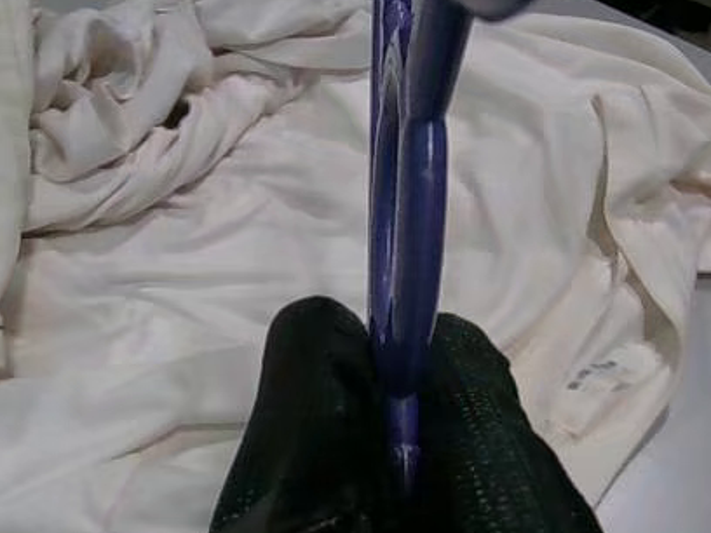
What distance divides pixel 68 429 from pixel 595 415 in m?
0.163

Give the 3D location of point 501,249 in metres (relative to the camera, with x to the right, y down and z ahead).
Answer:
(0.056, -0.006, 0.275)

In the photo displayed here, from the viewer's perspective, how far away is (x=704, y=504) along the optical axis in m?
0.213

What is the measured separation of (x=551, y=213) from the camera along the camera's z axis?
0.932 ft

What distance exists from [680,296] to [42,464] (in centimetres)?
22.4

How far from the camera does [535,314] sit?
0.255m

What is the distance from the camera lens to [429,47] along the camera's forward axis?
61mm

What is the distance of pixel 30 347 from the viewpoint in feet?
0.742

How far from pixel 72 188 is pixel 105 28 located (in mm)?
94

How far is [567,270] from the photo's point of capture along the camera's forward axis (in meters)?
0.271

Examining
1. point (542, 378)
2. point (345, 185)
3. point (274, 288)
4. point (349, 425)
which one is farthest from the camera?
point (345, 185)

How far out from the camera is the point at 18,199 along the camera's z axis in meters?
0.235

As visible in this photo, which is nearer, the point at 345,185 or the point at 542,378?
the point at 542,378

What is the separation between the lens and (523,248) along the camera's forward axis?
27.5 centimetres

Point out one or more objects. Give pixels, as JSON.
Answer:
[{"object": "purple bar", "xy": [399, 124]}]

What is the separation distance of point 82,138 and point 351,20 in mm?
173

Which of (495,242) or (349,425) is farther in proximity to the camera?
(495,242)

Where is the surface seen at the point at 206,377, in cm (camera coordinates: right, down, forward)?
(-4.7, 3.5, 22.2)
